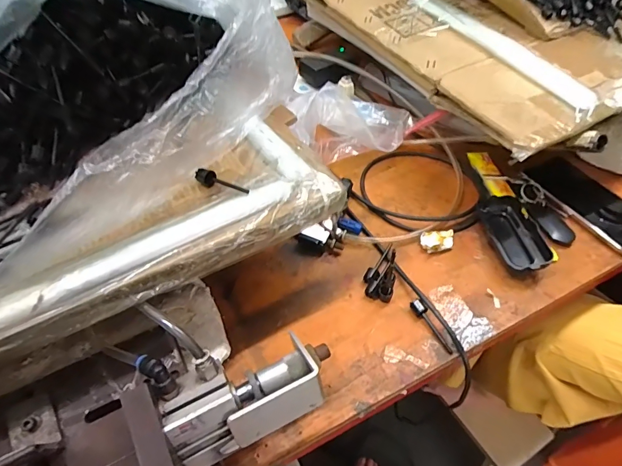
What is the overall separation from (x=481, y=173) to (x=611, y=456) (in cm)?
67.2

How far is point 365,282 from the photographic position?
0.45m

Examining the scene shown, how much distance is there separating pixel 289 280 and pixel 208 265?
0.15 meters

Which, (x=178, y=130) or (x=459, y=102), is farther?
(x=459, y=102)

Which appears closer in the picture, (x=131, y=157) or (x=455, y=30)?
(x=131, y=157)

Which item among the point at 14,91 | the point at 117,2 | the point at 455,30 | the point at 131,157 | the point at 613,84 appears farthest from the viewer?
the point at 455,30

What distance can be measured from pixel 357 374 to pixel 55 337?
26.7 cm

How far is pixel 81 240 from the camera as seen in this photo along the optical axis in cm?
31.9

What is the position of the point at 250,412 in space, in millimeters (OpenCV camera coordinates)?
(-45, 133, 289)

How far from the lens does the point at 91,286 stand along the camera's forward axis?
293 millimetres

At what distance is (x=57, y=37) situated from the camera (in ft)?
1.15

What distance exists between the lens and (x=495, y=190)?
53.6cm

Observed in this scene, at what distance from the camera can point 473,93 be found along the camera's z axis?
0.48 m

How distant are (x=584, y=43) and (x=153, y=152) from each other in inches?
22.69

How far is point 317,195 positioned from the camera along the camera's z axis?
356mm

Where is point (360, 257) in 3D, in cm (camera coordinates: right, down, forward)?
(6.0, 3.0, 48.2)

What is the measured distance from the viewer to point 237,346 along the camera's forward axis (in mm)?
411

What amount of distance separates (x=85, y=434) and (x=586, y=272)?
54.1cm

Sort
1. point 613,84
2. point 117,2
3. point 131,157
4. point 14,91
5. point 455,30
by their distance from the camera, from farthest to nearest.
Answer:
1. point 455,30
2. point 613,84
3. point 117,2
4. point 14,91
5. point 131,157

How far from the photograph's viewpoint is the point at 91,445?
0.33m

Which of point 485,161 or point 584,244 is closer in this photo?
point 584,244

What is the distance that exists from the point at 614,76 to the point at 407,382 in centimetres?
44.6

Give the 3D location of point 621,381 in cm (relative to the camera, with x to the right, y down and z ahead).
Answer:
(37.6, 18.0, 48.6)
